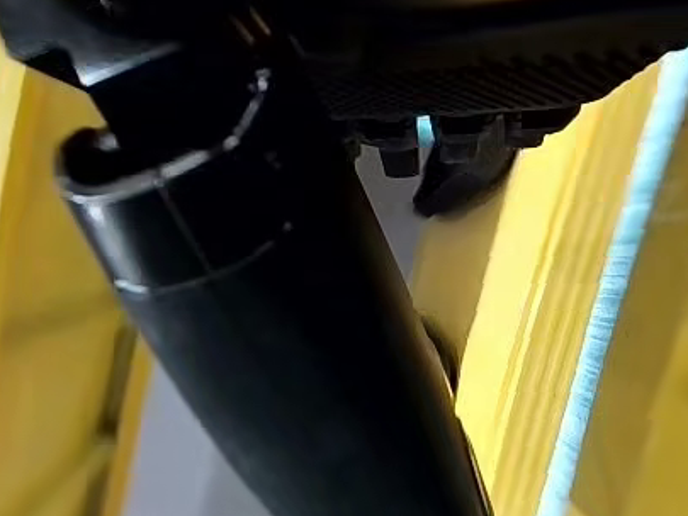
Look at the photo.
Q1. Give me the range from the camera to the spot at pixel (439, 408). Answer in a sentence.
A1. Along the camera's viewing axis, the spot at pixel (439, 408) is 8.0 centimetres out.

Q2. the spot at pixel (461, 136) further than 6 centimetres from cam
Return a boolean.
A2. true

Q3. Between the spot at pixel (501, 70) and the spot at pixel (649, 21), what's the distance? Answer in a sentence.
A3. The spot at pixel (501, 70) and the spot at pixel (649, 21) are 1.8 centimetres apart.

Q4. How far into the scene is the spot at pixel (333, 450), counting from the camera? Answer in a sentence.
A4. The distance from the camera to the spot at pixel (333, 450) comes out to 7.2 centimetres.

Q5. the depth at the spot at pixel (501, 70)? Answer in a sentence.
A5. From where the picture was taken, the spot at pixel (501, 70) is about 6.8 centimetres away.

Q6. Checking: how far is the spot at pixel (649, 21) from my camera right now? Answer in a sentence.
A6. The spot at pixel (649, 21) is at a depth of 5.6 centimetres.

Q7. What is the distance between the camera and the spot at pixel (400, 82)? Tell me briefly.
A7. The depth of the spot at pixel (400, 82) is 7.3 centimetres.

